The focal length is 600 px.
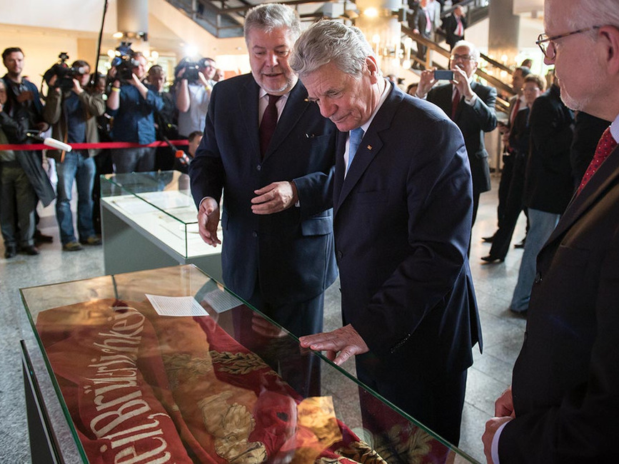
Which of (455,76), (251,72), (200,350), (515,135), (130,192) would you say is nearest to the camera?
(200,350)

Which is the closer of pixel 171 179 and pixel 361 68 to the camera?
pixel 361 68

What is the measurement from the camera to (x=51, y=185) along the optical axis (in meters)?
5.45

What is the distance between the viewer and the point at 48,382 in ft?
4.90

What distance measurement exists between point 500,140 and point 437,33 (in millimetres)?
2890

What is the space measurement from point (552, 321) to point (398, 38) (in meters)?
5.95

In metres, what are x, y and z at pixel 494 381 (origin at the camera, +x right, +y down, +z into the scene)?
(0.96, 0.78, 3.16)

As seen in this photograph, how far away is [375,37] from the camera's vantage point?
238 inches

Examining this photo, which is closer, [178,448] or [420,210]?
[178,448]

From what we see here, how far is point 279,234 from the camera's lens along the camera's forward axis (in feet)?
7.15

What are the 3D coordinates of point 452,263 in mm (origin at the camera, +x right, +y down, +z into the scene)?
(349, 76, 1478)

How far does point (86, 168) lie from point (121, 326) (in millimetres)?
4657

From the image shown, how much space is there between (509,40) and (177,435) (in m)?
12.9

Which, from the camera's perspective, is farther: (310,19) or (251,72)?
(310,19)

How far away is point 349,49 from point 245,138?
0.81m

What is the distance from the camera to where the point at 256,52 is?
6.74ft

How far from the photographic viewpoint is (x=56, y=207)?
557cm

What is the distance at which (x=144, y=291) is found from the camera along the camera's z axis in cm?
179

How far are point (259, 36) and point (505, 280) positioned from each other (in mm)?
3546

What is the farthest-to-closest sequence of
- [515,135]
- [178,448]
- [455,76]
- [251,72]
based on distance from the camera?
1. [515,135]
2. [455,76]
3. [251,72]
4. [178,448]

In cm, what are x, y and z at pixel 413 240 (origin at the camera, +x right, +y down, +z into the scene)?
(26, 2, 151)

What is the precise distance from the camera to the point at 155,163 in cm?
621

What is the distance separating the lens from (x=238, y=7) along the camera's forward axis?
1393 centimetres
